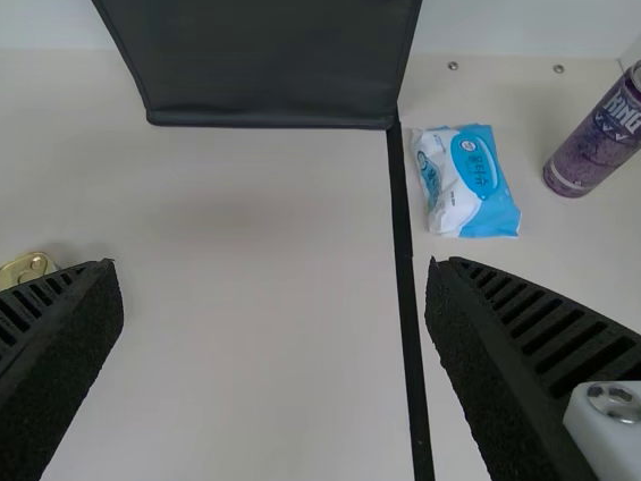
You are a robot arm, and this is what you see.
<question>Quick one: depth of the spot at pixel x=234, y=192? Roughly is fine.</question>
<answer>~50 cm</answer>
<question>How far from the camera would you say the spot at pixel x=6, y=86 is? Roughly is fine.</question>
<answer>~55 cm</answer>
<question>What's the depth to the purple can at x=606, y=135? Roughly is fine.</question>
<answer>~42 cm</answer>
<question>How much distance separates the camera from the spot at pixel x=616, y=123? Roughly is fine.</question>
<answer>~41 cm</answer>
